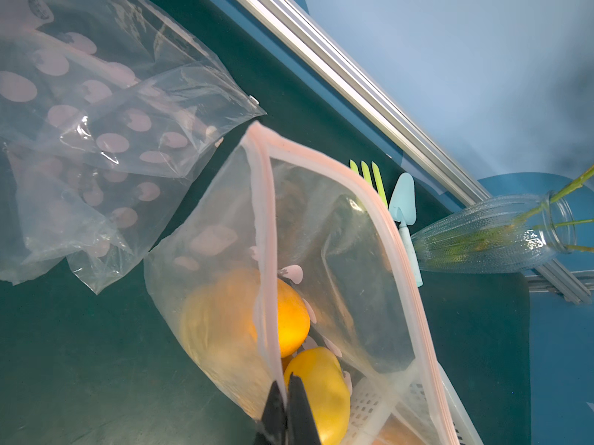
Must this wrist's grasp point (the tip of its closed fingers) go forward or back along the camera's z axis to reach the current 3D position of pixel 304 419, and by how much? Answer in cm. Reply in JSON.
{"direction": "back", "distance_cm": 2.4}

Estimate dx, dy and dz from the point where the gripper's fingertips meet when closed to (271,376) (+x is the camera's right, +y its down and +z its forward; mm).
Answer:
(-3, -15, -23)

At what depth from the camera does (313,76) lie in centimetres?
40.4

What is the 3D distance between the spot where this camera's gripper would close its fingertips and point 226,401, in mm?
221

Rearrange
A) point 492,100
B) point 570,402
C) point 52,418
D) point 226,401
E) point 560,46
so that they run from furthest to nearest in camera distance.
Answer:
point 570,402
point 492,100
point 560,46
point 226,401
point 52,418

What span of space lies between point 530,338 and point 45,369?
2.930 ft

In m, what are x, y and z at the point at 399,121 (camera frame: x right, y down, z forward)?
(0.158, -0.145, 0.404)

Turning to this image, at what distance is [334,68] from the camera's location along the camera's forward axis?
363 mm

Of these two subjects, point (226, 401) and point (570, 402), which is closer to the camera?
point (226, 401)

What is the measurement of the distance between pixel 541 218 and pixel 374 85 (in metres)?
0.266

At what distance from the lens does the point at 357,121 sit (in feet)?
1.438

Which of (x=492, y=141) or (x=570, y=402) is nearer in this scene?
(x=492, y=141)

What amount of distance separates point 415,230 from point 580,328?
1.568 feet

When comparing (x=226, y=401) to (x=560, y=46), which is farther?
(x=560, y=46)

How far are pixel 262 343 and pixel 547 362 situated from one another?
811mm

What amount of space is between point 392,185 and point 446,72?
168 millimetres

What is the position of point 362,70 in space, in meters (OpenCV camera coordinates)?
(0.094, -0.204, 0.376)

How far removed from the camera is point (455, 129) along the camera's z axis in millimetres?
430

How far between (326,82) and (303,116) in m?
0.062

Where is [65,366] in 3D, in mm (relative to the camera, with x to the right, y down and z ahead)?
(-204, 118, 202)

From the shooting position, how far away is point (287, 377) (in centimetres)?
12.7

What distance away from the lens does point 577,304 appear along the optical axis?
0.597 metres

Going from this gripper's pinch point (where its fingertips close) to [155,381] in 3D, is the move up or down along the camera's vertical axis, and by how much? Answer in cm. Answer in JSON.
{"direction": "down", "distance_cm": 9.1}

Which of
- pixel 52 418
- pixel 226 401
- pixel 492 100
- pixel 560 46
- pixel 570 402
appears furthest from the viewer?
pixel 570 402

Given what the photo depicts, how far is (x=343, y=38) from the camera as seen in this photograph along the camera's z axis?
1.211 ft

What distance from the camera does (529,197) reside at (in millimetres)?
325

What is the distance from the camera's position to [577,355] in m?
0.554
